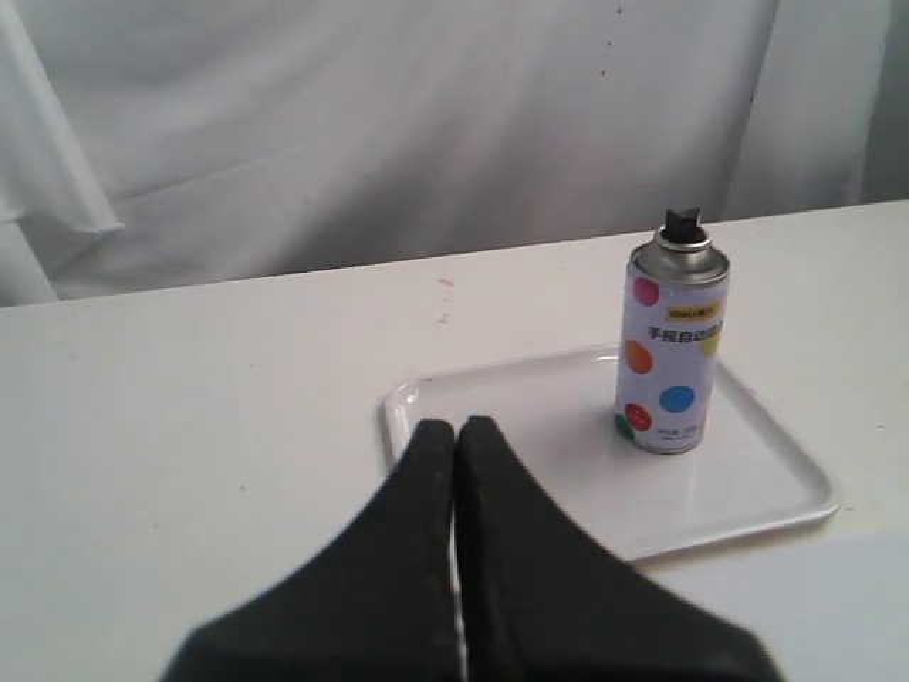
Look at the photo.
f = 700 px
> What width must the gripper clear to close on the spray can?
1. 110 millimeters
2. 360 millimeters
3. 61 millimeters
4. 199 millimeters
3. 61 millimeters
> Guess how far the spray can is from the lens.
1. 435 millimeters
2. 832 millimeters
1. 435 millimeters
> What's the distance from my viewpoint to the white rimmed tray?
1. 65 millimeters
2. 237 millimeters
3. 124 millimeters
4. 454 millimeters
4. 454 millimeters
